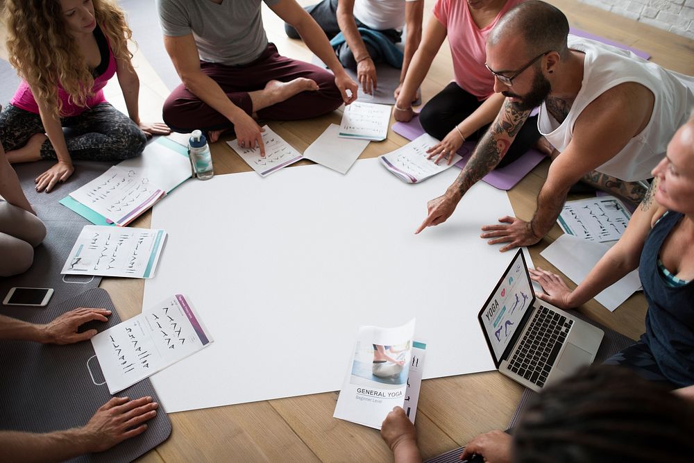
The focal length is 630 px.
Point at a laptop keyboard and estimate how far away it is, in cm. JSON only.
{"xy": [540, 346], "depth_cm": 180.7}
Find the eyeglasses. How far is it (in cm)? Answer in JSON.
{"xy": [517, 73], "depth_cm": 181.0}
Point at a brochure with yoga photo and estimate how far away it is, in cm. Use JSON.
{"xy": [382, 375], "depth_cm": 178.9}
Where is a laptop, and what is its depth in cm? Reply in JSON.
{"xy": [534, 332], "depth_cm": 182.1}
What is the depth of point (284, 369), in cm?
183.2
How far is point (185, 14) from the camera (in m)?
2.30
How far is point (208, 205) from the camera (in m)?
2.28
